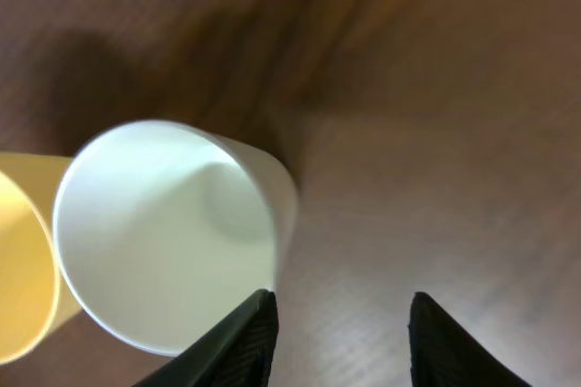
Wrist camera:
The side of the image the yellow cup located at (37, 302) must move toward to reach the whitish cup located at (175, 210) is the right.
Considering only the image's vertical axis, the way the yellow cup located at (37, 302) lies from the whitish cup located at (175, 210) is down.
